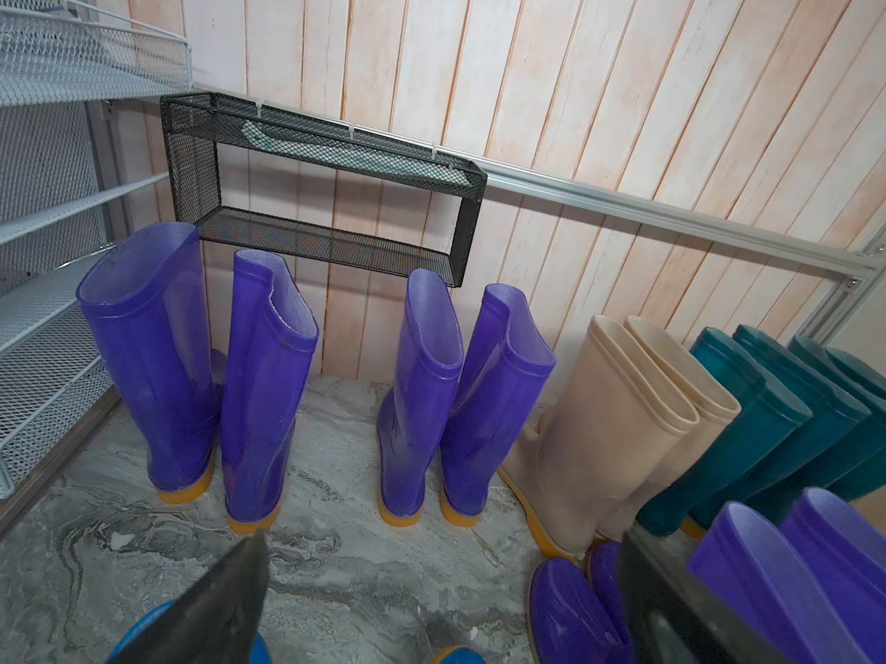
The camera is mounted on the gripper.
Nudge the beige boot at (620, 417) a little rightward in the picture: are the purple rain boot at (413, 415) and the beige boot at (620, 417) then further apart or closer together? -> Further apart.
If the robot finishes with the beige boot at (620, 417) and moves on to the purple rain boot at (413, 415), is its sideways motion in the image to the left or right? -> Left.
